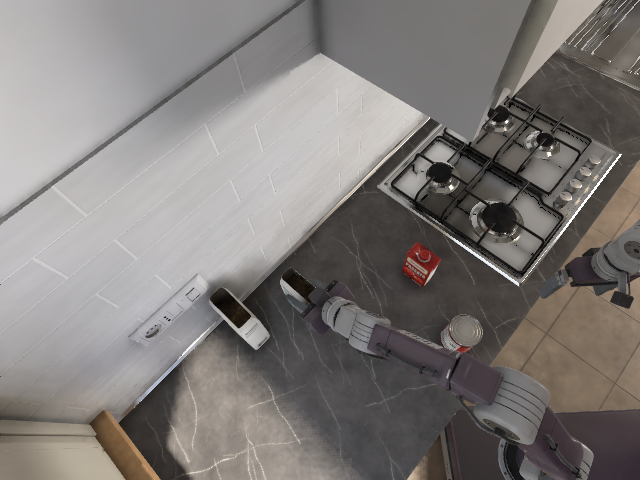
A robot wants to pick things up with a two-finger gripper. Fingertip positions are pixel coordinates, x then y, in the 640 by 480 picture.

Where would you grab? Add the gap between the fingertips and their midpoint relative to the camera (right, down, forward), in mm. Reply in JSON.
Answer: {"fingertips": [[404, 253], [432, 274]], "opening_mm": 88, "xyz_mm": [250, 61, 1021]}

